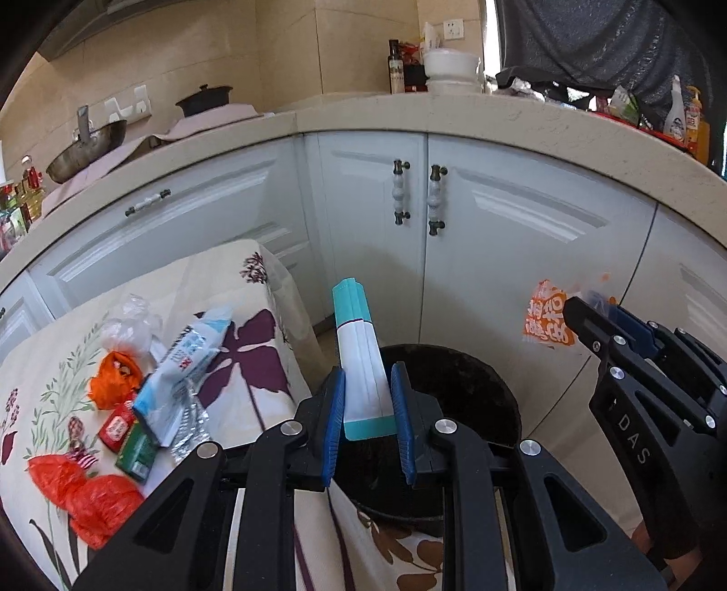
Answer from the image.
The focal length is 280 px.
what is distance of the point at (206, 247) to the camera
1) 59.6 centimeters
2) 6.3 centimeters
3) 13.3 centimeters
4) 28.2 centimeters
1) 59.6 centimeters
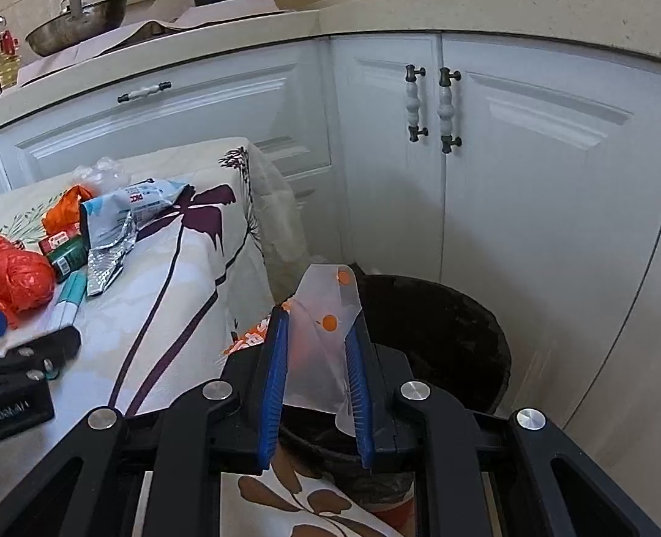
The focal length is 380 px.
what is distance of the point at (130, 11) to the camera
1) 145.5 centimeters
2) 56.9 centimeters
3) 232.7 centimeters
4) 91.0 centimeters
4) 91.0 centimeters
